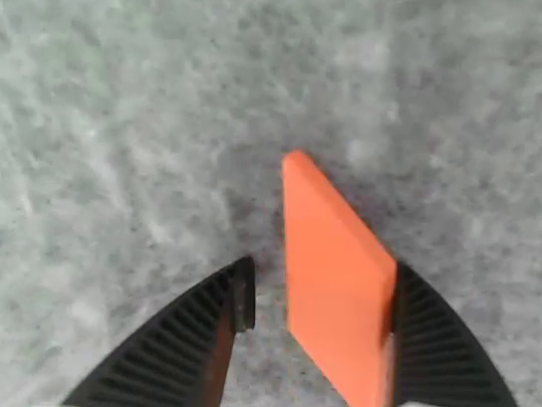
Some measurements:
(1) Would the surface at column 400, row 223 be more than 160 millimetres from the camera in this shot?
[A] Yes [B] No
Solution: B
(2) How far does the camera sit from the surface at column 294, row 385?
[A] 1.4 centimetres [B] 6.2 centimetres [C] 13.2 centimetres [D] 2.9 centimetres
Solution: C
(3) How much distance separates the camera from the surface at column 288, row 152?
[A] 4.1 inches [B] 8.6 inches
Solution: A
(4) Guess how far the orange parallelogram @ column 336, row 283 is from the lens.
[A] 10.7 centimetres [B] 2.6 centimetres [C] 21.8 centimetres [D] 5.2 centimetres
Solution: A
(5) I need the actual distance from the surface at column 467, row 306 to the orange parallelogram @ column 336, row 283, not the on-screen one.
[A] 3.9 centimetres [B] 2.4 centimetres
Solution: A
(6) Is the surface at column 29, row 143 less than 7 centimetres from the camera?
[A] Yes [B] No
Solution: B
